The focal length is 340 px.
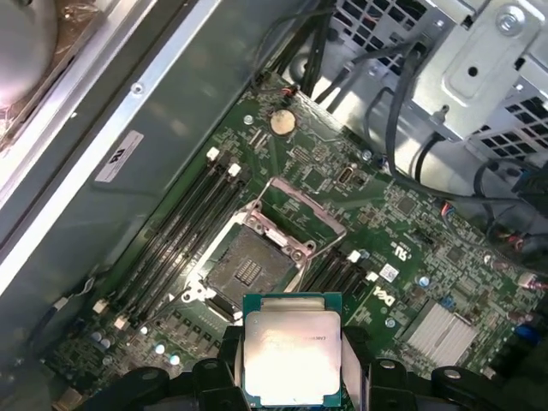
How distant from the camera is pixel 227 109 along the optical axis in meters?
0.272

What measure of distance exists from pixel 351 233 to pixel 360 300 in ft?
0.185

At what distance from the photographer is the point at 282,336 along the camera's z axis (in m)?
0.150

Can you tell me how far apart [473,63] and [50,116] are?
0.329m

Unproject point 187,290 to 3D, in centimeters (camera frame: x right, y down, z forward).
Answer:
(-6.9, 6.5, 27.5)

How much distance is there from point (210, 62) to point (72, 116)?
0.249 ft

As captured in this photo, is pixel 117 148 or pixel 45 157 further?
pixel 117 148

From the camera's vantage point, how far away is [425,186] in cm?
27.5

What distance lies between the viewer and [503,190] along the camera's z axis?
29.9 cm

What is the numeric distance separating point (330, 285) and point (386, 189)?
93 mm

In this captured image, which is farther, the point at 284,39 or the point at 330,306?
the point at 284,39

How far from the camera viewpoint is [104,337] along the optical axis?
277 mm

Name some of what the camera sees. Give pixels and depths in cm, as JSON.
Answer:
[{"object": "open cpu socket", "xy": [248, 267], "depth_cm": 27.7}]

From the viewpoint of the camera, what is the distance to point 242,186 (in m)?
0.271

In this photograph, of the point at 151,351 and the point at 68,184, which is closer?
the point at 68,184

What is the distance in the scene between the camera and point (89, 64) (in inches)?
11.63

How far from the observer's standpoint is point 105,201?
18.6 cm

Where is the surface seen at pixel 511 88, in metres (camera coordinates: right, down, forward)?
(0.154, -0.079, 0.216)
